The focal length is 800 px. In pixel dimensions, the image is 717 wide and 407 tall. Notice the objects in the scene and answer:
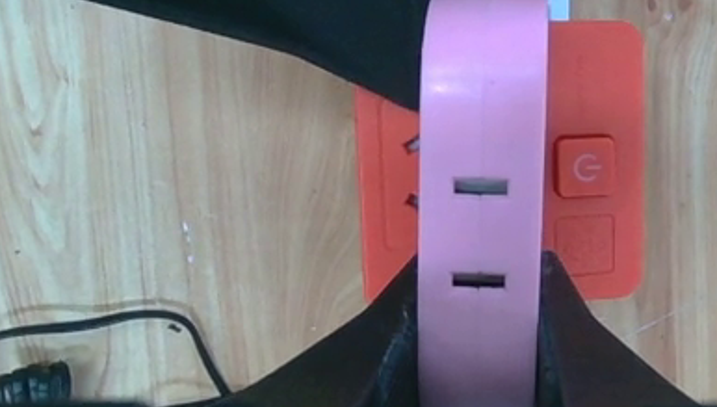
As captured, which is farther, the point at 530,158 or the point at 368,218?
the point at 368,218

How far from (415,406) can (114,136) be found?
19.2cm

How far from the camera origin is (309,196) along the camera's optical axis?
0.254m

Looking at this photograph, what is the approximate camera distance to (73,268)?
25.9 cm

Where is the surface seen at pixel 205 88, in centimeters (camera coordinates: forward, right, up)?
(24.8, -4.4, 3.4)

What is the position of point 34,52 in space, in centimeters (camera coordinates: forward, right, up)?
(24.7, -9.0, 4.3)

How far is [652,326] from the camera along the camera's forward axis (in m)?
0.262

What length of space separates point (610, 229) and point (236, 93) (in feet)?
0.428

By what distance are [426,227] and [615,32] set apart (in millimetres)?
72

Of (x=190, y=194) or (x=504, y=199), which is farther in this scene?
(x=190, y=194)

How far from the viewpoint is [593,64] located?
15.3cm

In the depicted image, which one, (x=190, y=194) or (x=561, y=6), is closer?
(x=561, y=6)

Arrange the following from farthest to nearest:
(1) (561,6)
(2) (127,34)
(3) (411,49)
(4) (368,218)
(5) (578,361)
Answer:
(2) (127,34)
(1) (561,6)
(4) (368,218)
(3) (411,49)
(5) (578,361)

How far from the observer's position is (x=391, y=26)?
0.130m

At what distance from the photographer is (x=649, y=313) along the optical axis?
10.29 inches

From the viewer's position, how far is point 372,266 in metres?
0.164

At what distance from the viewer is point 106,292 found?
26.0cm

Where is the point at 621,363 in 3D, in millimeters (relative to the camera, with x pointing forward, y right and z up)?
(88, 30, -18)

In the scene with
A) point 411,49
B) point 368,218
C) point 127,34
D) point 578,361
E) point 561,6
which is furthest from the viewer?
point 127,34

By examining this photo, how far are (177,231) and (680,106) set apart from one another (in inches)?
6.44

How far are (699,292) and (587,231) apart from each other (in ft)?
0.411

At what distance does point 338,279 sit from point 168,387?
2.42 inches

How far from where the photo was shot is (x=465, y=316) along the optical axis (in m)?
0.106
